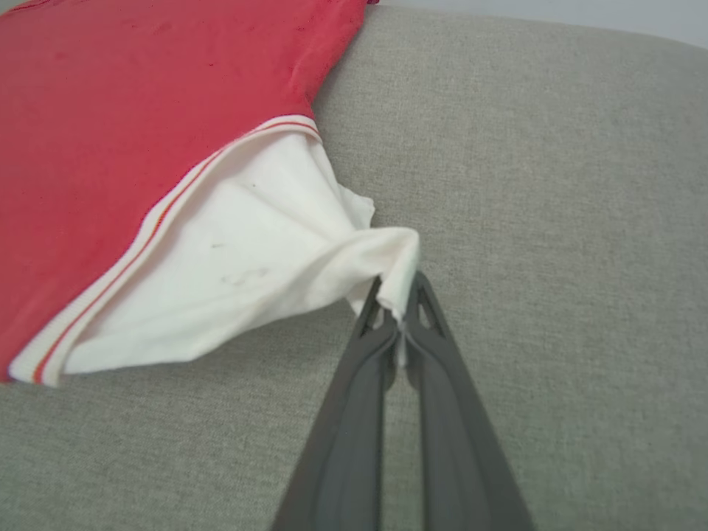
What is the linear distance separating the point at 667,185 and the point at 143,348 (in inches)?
11.02

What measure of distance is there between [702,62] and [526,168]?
0.229 meters

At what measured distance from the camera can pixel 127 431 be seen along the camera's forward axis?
0.503 feet

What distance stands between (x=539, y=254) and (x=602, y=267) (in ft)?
0.106

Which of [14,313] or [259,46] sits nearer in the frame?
[14,313]

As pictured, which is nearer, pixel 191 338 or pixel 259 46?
pixel 191 338

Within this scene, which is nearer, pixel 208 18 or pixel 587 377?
pixel 587 377

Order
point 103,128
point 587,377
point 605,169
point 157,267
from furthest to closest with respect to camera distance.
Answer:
point 103,128 > point 605,169 > point 157,267 > point 587,377

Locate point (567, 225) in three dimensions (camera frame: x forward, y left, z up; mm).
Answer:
(178, -113, 21)

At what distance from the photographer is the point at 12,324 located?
0.551 feet

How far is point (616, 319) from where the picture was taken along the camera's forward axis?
6.06 inches

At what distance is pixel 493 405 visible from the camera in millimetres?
143

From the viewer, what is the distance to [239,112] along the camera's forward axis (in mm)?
222

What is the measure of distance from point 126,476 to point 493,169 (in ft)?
0.730

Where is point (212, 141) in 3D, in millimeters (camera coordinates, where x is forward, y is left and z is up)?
(211, 79, 70)

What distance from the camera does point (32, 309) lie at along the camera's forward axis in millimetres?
170

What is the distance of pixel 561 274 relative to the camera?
16.6cm

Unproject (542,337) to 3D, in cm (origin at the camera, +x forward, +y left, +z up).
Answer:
(15.4, -8.5, -3.3)

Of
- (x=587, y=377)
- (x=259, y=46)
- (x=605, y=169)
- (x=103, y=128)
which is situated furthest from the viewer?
(x=259, y=46)

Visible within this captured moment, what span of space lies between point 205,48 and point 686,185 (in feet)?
1.073

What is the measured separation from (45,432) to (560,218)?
0.839 feet

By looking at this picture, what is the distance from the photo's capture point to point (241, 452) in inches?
5.76

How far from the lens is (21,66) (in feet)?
0.854
